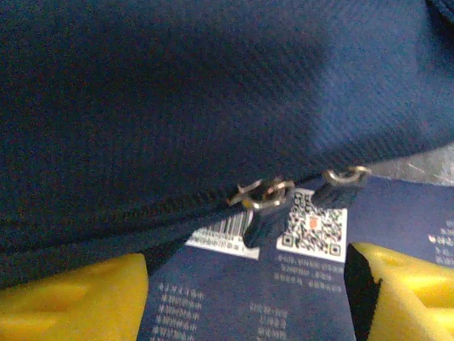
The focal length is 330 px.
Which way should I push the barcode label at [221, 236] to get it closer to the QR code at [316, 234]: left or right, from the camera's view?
right
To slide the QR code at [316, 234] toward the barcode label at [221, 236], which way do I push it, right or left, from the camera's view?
left
